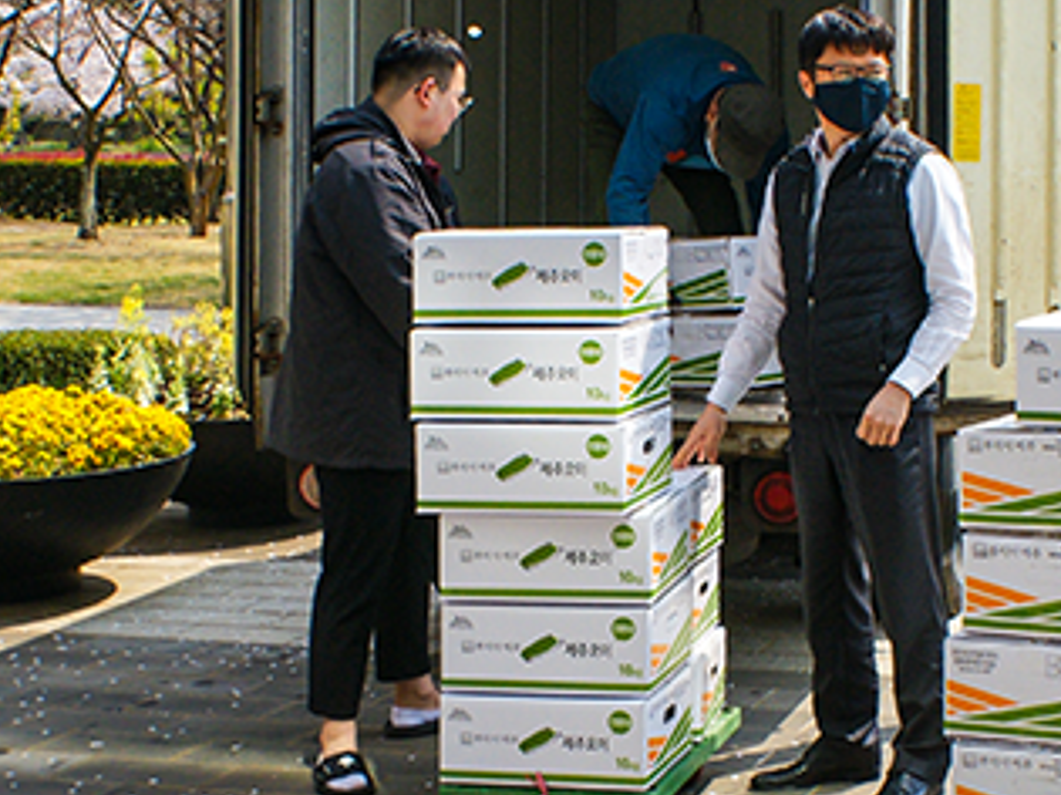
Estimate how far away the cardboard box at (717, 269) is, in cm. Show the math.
Edge pixels: (669, 273), (753, 273)
Actual span ≈ 26.5 cm
Apparent span = 753 - 669 = 84 px
Focal length ≈ 2530 px
Distance from the camera = focal length * actual span / apparent span = 2530 * 26.5 / 84 = 798.2 cm
